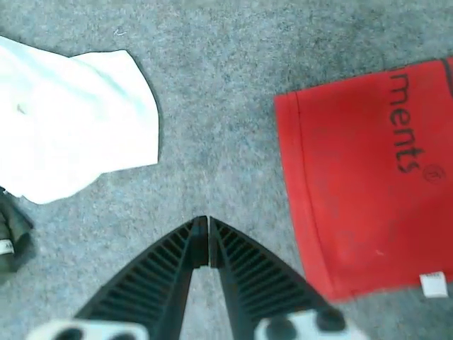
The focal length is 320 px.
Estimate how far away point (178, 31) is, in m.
0.253
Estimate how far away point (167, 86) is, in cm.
25.4
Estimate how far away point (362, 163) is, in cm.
22.2
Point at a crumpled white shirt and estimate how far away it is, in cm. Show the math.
Pixel: (71, 135)
Edge pixels: (79, 55), (79, 190)
Apparent size = 190 − 55 = 135 px
True size ≈ 11.0 cm
Distance from the camera = focal length × true size / apparent size = 320 × 11.0 / 135 = 26.1 cm
